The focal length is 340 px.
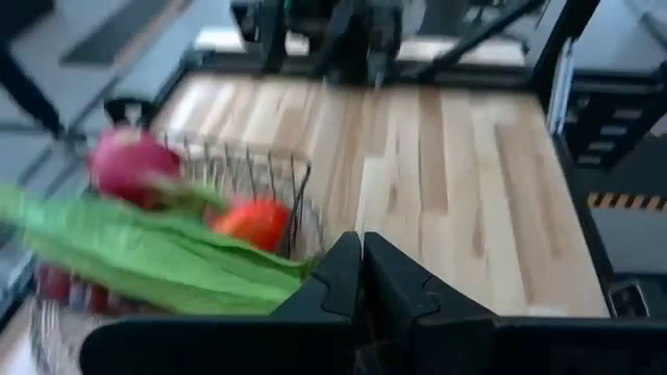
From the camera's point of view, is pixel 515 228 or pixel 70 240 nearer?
pixel 70 240

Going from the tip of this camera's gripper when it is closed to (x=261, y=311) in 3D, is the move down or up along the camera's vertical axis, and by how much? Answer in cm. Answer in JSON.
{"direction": "down", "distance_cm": 7.0}

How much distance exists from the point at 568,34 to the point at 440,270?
1.489 ft

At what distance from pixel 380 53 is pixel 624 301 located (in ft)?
1.79

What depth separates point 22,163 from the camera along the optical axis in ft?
5.78

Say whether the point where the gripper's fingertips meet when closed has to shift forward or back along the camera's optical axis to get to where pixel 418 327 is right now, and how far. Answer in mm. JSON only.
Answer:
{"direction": "back", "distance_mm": 53}

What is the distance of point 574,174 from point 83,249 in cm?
63.9

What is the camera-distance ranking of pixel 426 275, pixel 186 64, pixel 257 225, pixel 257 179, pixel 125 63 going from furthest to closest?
pixel 125 63, pixel 186 64, pixel 257 179, pixel 257 225, pixel 426 275

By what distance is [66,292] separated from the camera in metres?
0.32

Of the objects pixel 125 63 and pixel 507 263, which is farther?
pixel 125 63

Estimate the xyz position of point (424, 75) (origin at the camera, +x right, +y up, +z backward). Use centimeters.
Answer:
(17.8, 23.0, -67.3)

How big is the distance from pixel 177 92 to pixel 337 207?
0.44 meters

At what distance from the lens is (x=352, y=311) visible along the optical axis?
0.06 metres

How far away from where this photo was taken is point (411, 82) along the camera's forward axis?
2.237ft

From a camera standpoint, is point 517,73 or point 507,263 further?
point 517,73

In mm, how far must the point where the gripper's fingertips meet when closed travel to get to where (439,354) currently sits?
61

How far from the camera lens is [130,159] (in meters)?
0.37

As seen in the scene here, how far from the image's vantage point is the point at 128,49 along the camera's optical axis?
2.39 m

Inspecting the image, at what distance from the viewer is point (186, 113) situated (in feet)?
2.13

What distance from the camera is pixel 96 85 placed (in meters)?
2.15

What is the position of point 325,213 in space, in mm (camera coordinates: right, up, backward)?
(-15, -34, -502)

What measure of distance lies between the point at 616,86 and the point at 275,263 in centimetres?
71.8

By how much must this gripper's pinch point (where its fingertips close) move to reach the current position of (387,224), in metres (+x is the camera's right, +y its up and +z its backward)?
(0.064, -0.030, -0.377)

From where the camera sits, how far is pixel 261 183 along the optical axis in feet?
1.76

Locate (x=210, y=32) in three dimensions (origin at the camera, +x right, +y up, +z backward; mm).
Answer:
(-302, 378, -806)

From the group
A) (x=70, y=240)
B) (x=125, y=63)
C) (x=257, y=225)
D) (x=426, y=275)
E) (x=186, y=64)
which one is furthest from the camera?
(x=125, y=63)

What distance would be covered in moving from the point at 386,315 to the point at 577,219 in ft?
1.73
